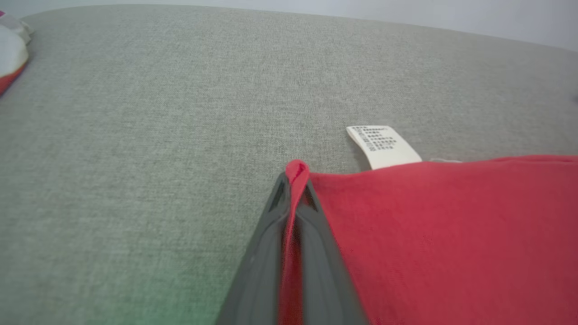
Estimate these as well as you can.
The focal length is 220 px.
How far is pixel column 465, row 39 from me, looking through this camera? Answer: 23.4 cm or so.
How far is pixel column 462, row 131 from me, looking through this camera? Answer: 13.8 cm or so.
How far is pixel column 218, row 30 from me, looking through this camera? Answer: 18.9 cm or so.
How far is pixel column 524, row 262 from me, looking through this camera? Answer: 9.6 cm or so.
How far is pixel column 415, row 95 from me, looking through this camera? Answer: 15.5 cm or so.
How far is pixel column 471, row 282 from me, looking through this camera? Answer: 9.0 cm or so.
